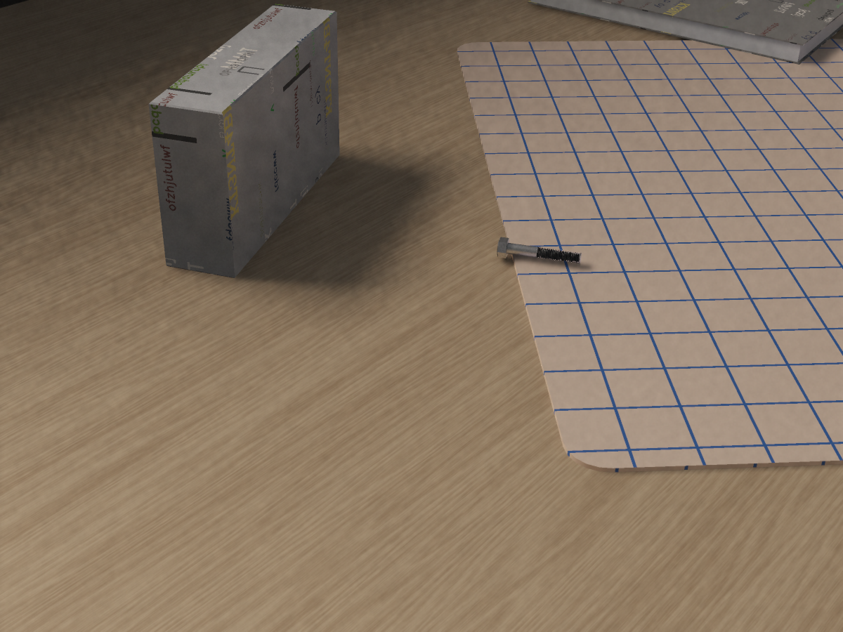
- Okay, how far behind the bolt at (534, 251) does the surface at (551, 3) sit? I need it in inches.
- 13.6 in
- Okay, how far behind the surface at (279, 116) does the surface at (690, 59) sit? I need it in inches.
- 9.7 in
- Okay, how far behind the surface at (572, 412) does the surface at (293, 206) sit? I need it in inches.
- 6.2 in
